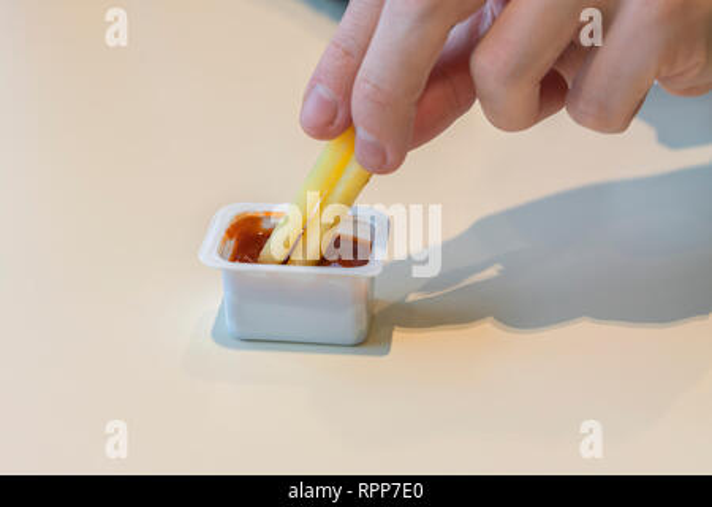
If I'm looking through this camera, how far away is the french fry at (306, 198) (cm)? Close to 39.7 centimeters.
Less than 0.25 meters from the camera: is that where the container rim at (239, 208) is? no
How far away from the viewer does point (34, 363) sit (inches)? Somewhere near 15.6 inches.
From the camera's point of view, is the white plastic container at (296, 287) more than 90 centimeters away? no
